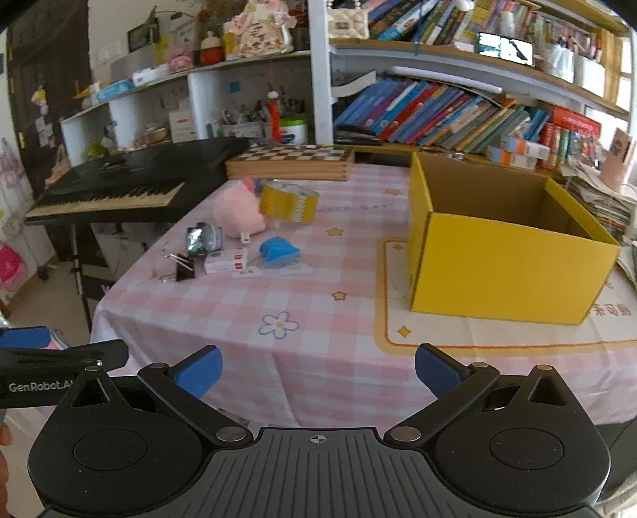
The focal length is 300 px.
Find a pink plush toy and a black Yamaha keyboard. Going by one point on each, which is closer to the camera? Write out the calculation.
Pink plush toy: at (235, 209), depth ≈ 39.7 cm
Black Yamaha keyboard: at (153, 184), depth ≈ 65.1 cm
Comparison: 39.7 < 65.1
Closer: pink plush toy
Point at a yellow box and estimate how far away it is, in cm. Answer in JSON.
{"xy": [501, 243], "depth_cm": 23.0}
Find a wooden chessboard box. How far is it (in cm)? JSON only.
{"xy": [282, 162], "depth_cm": 60.8}
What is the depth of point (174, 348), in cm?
31.4
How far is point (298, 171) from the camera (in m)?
0.612
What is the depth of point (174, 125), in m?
0.828
